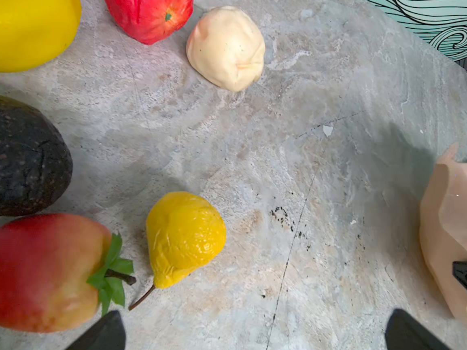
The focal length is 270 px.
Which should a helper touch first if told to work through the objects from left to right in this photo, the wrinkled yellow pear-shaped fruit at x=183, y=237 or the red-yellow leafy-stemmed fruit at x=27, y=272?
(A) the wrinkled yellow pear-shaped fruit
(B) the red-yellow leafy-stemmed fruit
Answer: (B) the red-yellow leafy-stemmed fruit
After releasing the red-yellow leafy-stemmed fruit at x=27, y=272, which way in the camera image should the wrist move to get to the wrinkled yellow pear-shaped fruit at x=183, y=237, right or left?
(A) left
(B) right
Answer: (B) right
